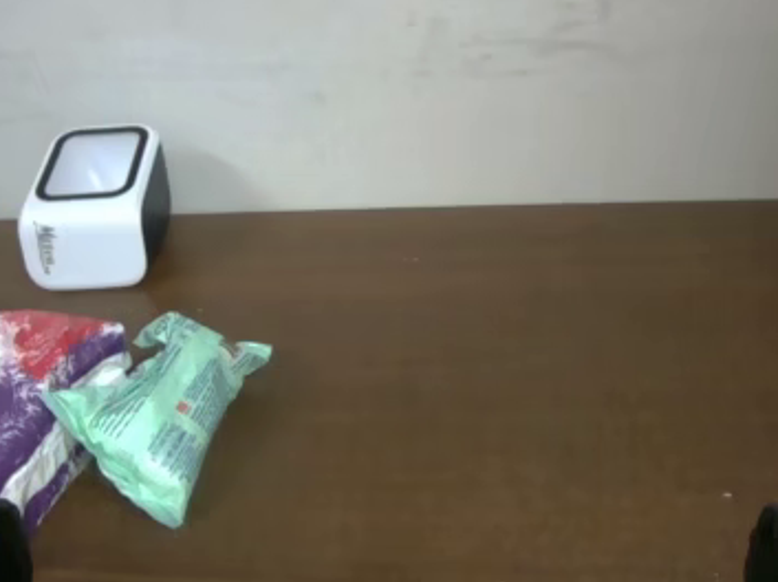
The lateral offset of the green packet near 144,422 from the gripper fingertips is one hundred ten millimetres to the left.
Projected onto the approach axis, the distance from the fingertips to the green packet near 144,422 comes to two hundred millimetres.
